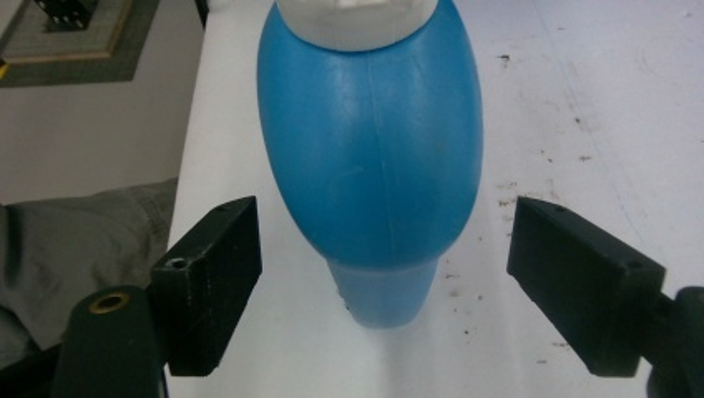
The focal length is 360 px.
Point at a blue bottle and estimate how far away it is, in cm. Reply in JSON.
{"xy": [371, 113], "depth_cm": 7.1}
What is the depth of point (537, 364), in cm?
19.5
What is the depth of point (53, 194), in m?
1.085
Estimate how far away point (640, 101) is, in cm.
26.2
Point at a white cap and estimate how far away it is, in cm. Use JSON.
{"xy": [346, 25], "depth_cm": 6.4}
